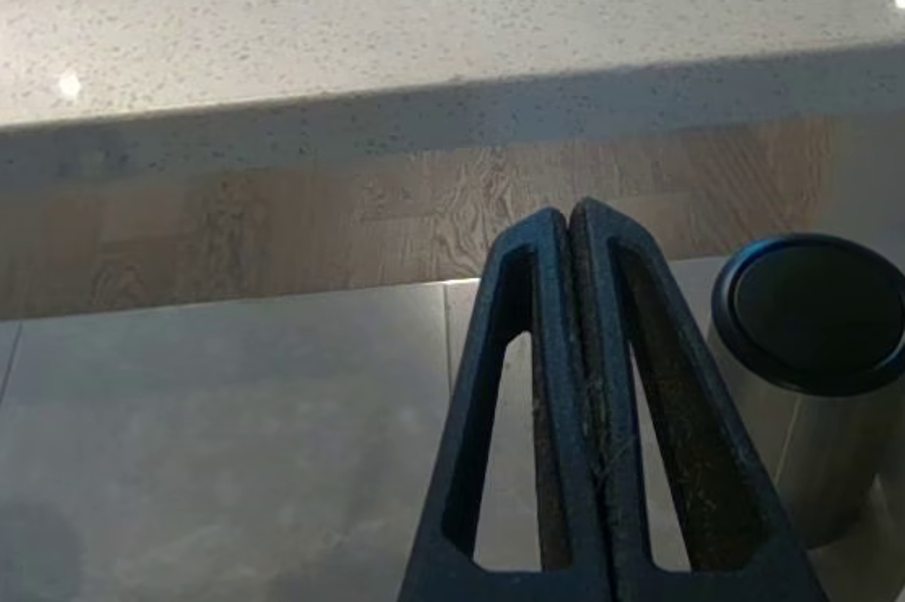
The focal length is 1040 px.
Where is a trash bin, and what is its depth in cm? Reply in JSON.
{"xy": [817, 308], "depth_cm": 99.9}
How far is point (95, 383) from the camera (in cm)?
134.3
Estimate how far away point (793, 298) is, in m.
1.01
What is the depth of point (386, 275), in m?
1.43
